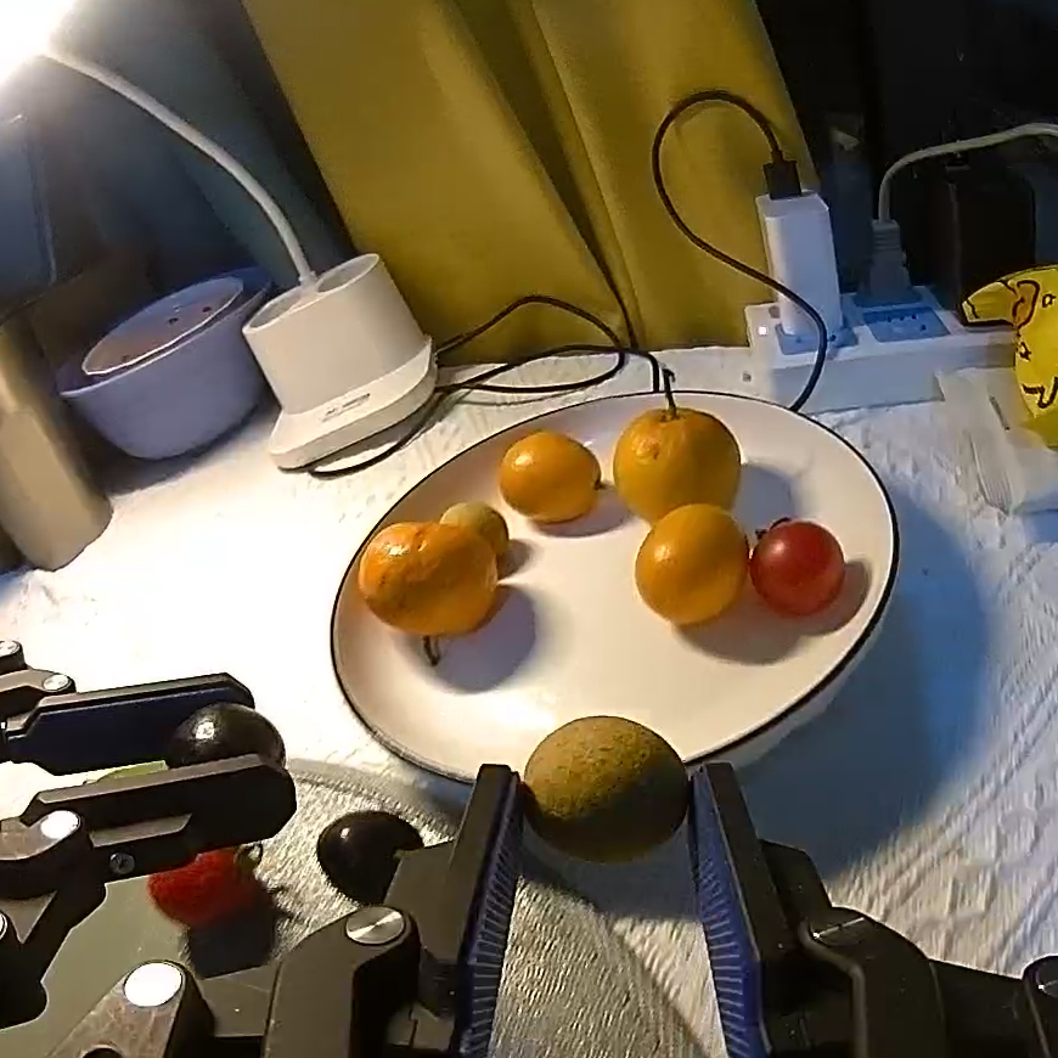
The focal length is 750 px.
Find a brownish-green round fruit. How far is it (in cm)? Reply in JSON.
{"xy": [605, 810], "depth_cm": 11.4}
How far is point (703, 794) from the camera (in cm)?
11.2
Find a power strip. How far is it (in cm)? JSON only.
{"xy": [870, 342], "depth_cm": 29.4}
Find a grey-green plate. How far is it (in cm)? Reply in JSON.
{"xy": [566, 1023], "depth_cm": 14.8}
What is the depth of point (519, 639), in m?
0.240
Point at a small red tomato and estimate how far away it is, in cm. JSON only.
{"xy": [799, 567], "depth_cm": 20.6}
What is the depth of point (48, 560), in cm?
36.5
